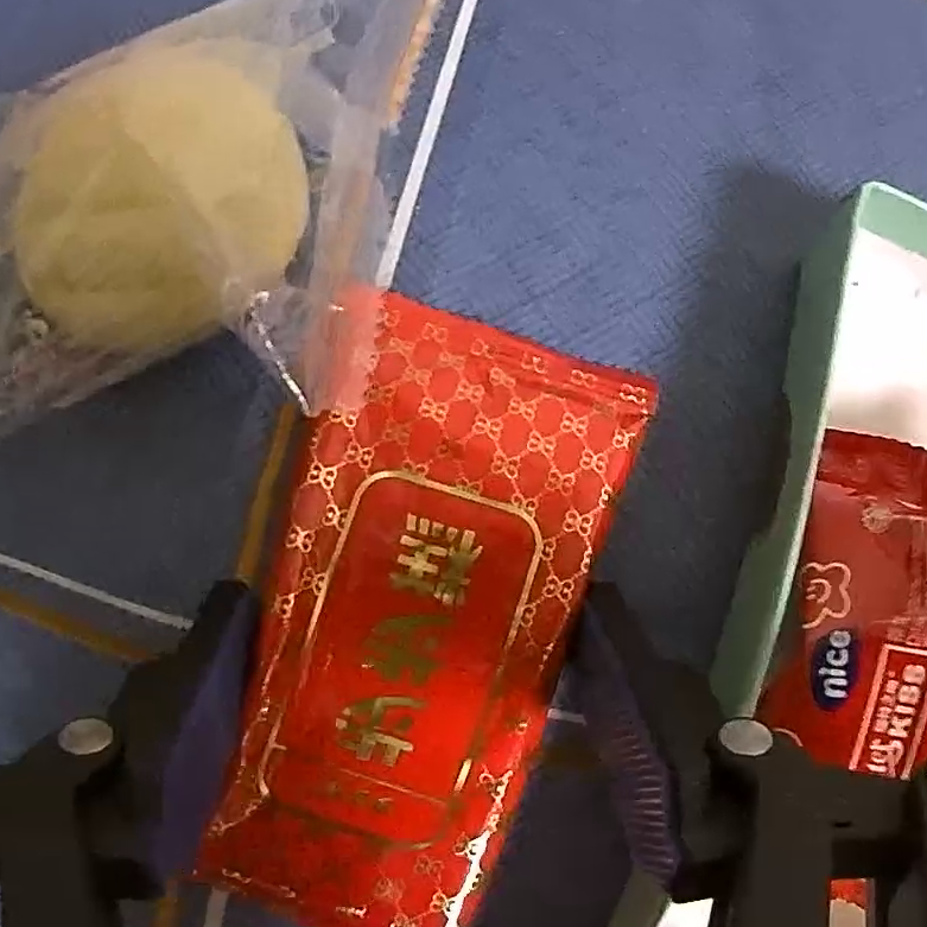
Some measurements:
Q1. Does the red packet located at (449, 513) surpass 9.7 cm in width?
1. No 2. Yes
A1. 1

Q2. Depth of the red packet located at (449, 513) from the viewer?
1. 11.4 cm 2. 55.0 cm 3. 19.2 cm 4. 32.5 cm
A2. 1

